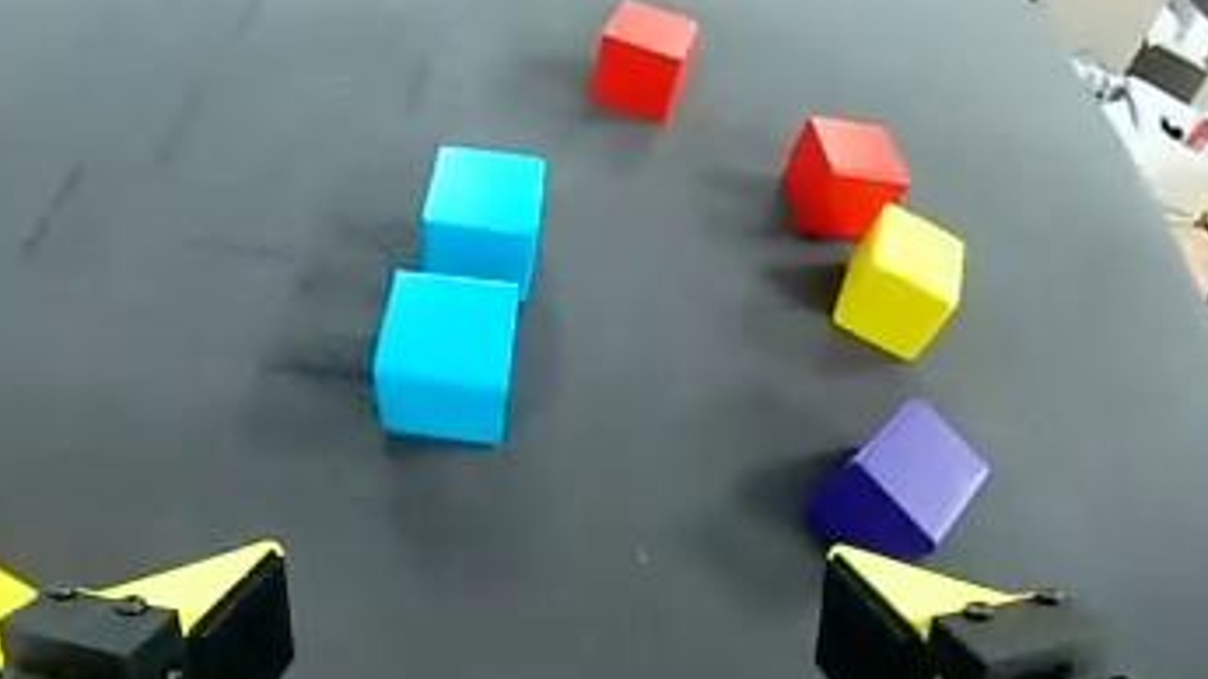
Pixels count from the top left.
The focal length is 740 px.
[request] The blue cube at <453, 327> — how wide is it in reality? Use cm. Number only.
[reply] 3.1
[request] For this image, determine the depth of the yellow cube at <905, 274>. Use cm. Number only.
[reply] 19.6
